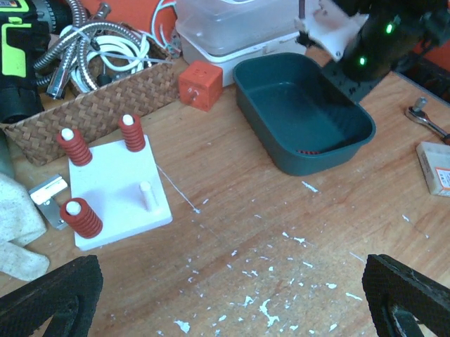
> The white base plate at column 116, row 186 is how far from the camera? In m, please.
Measured from the camera, the white base plate at column 116, row 186 is 0.38 m away.
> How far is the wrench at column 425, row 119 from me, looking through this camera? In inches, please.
Along the camera's viewing axis, the wrench at column 425, row 119 is 20 in out.
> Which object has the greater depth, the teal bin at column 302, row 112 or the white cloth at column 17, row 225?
Of the teal bin at column 302, row 112 and the white cloth at column 17, row 225, the one sitting further away is the teal bin.
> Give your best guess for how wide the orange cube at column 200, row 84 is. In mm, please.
A grasp on the orange cube at column 200, row 84 requires a jaw opening of about 85 mm.
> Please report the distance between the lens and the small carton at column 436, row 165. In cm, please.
Looking through the camera, the small carton at column 436, row 165 is about 43 cm away.
